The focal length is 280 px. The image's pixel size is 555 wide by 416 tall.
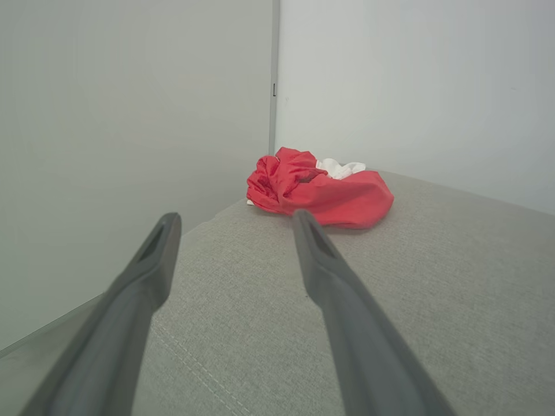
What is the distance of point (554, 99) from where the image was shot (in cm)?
53.7

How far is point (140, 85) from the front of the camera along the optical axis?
532 millimetres

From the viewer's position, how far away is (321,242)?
0.089m

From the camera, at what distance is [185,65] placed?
1.961 feet

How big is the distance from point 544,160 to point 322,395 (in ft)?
2.159

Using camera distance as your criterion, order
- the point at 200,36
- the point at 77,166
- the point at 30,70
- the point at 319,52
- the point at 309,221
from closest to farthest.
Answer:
the point at 309,221 < the point at 30,70 < the point at 77,166 < the point at 200,36 < the point at 319,52

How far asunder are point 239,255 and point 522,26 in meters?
0.663

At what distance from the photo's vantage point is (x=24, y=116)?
39.3 cm

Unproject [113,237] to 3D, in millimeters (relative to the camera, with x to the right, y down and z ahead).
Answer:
(-359, 64, 581)

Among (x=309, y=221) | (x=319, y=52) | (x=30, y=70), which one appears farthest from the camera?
(x=319, y=52)

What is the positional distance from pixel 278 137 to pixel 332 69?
27.6 centimetres

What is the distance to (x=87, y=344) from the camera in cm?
5.6

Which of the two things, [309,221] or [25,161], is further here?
[25,161]

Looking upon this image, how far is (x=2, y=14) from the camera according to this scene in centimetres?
33.3

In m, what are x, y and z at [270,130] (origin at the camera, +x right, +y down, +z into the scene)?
(-0.024, -0.257, 0.923)

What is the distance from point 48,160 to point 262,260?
417 millimetres

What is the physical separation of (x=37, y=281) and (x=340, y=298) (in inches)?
24.93

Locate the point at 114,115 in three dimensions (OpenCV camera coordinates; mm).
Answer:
(-315, -179, 508)

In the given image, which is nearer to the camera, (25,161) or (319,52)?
(25,161)

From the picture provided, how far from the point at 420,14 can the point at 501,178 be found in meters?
0.393

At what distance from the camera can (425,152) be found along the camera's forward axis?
707mm

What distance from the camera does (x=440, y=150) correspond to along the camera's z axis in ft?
2.255

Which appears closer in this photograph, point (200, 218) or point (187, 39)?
point (187, 39)
